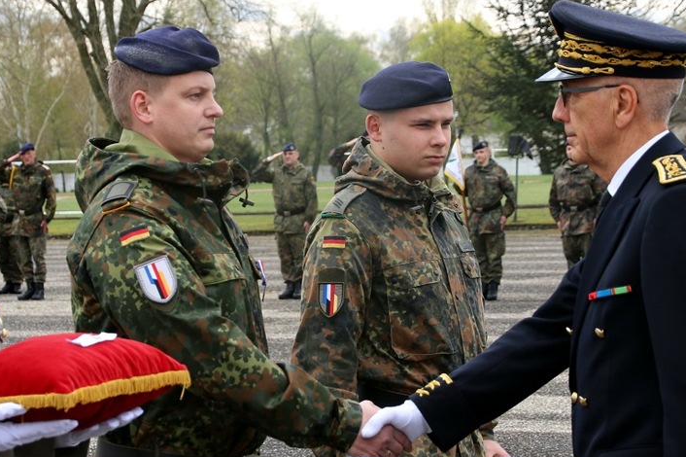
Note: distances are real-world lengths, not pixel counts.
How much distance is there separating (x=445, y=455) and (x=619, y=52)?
57.9 inches

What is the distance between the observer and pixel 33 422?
230 cm

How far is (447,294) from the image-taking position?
154 inches

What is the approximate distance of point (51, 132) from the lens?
66.9 metres

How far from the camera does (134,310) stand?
2.83 metres

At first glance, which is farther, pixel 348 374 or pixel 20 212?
pixel 20 212

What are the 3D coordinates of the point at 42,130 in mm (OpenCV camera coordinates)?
(-16617, -5411, 59803)

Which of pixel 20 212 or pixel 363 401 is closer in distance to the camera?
pixel 363 401

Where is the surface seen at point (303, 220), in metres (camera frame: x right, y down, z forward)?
(-0.63, -0.13, 17.49)

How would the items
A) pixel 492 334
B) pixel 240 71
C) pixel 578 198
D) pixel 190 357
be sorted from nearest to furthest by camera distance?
pixel 190 357 → pixel 492 334 → pixel 578 198 → pixel 240 71

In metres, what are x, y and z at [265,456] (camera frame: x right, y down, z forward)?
(-0.52, 1.55, 7.45)

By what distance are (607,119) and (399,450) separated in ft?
3.82

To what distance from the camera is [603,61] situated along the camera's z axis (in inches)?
117

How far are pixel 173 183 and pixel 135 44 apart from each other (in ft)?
1.56

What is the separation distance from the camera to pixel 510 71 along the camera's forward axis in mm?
36539

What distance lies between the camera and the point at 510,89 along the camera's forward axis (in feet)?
119

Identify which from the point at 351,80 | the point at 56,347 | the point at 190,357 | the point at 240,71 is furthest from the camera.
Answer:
the point at 351,80

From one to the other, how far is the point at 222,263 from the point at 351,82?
231 ft

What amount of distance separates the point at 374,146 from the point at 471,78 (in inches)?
1557

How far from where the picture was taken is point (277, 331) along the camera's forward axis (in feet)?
40.9

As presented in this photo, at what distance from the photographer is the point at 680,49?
2928 mm

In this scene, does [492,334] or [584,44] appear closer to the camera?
[584,44]

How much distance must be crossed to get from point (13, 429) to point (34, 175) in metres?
16.2
